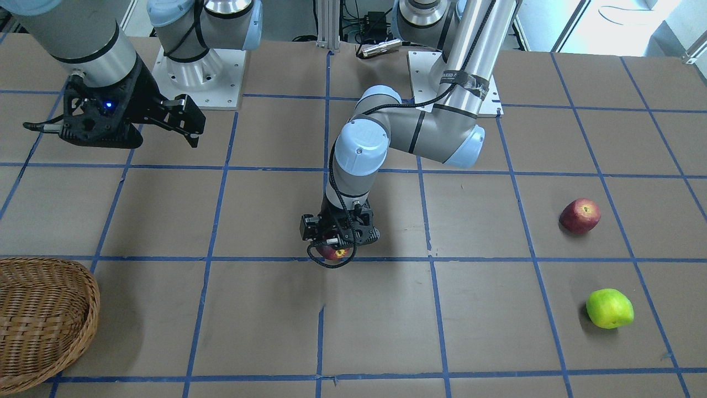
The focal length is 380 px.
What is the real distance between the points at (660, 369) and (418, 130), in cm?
69.5
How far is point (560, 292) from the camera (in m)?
0.84
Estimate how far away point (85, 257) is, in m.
0.83
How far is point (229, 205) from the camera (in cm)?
91.0
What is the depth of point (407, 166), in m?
0.99
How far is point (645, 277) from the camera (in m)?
0.87
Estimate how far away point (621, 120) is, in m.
1.10
